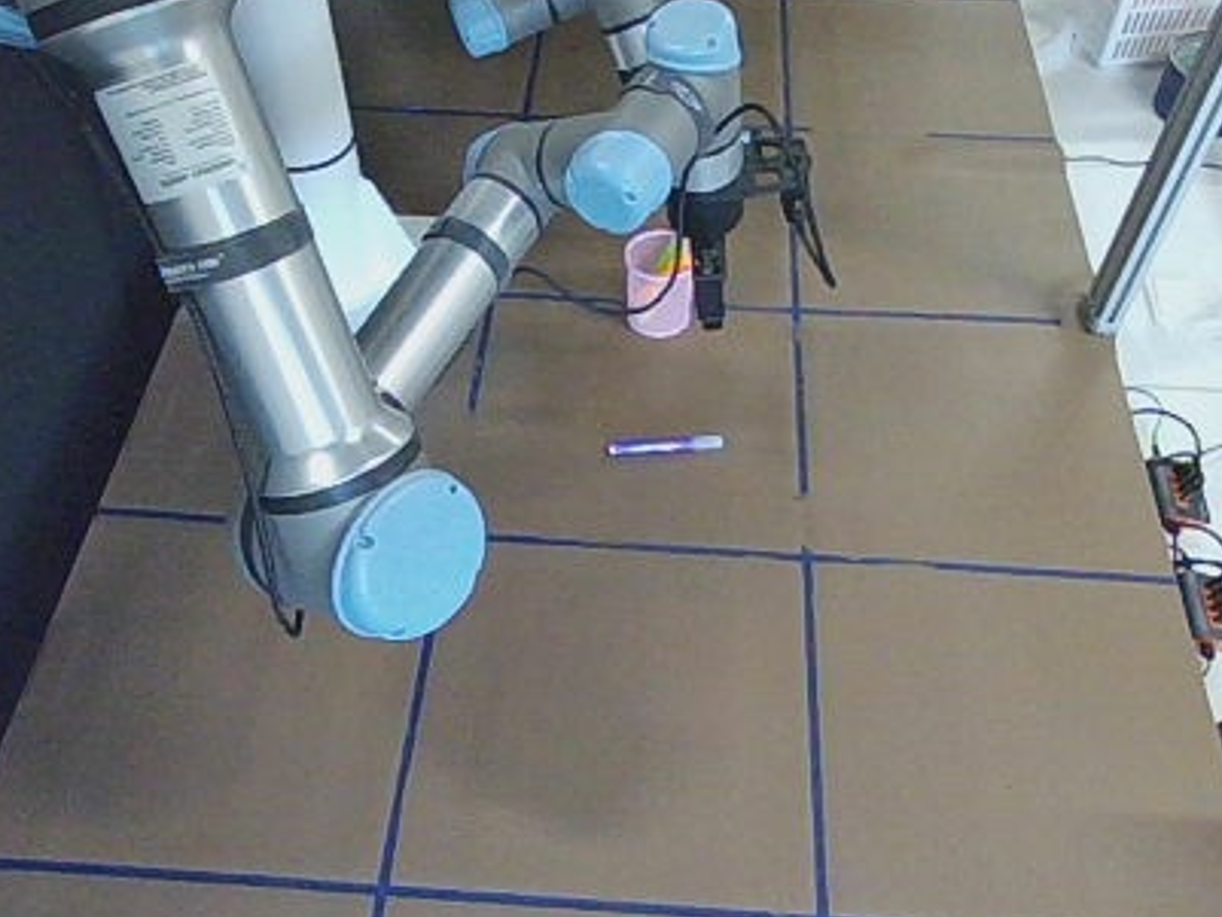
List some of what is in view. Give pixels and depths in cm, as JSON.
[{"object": "aluminium frame post", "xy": [1180, 172], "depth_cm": 123.9}]
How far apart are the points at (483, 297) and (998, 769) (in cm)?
65.9
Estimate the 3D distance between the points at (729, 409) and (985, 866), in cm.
60.6
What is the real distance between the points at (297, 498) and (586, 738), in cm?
48.4
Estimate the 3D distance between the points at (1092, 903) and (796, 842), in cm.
26.8
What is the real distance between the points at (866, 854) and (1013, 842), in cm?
14.0
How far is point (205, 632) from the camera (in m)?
1.18
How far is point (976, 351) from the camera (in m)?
1.43
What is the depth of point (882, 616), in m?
1.19
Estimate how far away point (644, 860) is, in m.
1.04
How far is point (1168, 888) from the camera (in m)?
1.02
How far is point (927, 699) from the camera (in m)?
1.14
